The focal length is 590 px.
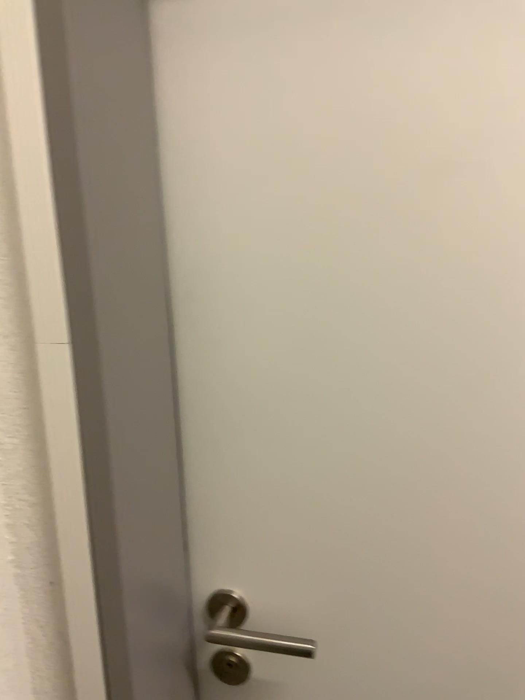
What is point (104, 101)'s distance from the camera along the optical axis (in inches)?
21.0

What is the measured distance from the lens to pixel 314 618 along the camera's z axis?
0.73 m

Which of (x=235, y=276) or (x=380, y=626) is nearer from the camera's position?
(x=235, y=276)

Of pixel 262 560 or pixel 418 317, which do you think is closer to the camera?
pixel 418 317

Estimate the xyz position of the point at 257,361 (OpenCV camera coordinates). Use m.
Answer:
(0.00, 0.02, 0.67)

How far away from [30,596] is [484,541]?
503mm

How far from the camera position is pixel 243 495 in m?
0.71

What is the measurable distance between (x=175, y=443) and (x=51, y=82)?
42cm

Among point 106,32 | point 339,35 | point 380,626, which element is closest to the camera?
point 106,32

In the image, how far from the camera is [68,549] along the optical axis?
60 centimetres

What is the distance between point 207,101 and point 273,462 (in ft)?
1.35

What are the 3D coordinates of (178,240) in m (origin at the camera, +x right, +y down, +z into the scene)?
(-0.10, -0.12, 0.67)

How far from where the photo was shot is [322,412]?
0.67m

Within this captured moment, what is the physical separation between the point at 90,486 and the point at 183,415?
0.55 ft

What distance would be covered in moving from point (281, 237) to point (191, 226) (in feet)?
0.34

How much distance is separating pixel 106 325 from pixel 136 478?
183 mm

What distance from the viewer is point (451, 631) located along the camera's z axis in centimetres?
68

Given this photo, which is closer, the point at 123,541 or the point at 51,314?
the point at 51,314

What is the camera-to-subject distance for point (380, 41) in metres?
0.57

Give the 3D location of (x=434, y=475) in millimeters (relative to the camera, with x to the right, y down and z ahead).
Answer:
(191, 147, 644)

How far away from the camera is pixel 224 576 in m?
0.75

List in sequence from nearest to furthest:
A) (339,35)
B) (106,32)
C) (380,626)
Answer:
1. (106,32)
2. (339,35)
3. (380,626)

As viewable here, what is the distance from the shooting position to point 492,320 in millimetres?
594
